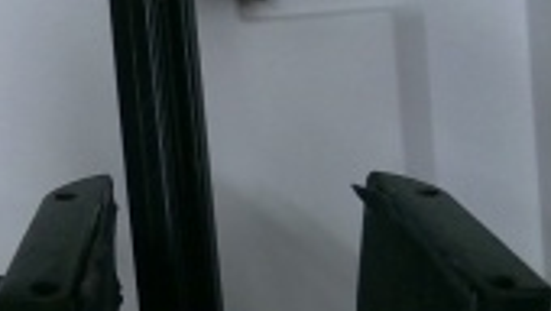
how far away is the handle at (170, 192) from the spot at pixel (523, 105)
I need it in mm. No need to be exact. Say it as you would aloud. Eighty millimetres.
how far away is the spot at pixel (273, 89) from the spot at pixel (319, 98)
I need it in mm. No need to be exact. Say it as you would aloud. Eight millimetres.
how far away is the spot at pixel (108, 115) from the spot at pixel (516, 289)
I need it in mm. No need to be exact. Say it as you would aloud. Seventy-six millimetres.
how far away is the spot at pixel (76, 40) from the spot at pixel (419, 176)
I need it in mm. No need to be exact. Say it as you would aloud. Sixty-seven millimetres.
